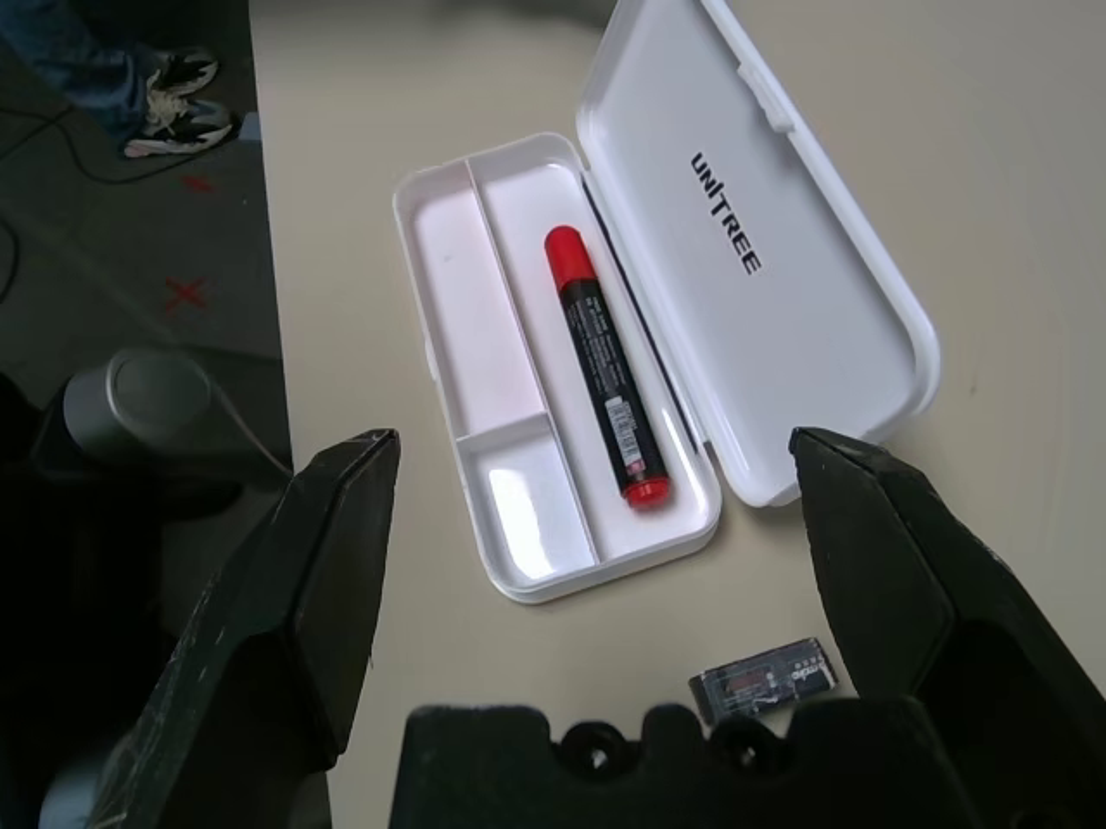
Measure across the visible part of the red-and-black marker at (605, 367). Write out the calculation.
Actual size ~ 1.6 cm
Opposite edges: (585, 374), (626, 360)
Size in pixels = sqrt((626 - 585)**2 + (374 - 360)**2) = 43 px
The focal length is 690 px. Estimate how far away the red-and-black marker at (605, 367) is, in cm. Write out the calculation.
Distance from the camera = focal length * actual size / size in pixels = 690 * 1.6 / 43 = 25.7 cm
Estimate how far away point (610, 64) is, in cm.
27.3
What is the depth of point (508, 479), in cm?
25.2
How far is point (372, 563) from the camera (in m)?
0.11
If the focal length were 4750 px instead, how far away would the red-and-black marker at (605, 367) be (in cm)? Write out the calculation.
Distance from the camera = focal length * actual size / size in pixels = 4750 * 1.6 / 43 = 176.7 cm
